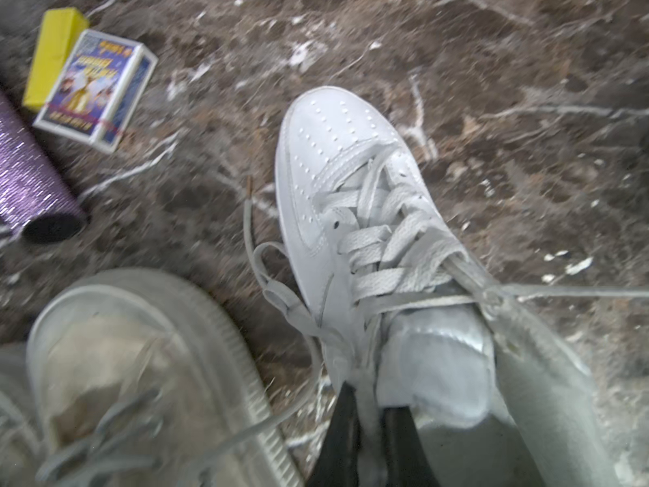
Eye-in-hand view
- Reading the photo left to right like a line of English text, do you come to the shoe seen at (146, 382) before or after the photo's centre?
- before
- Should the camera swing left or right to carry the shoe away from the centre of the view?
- right
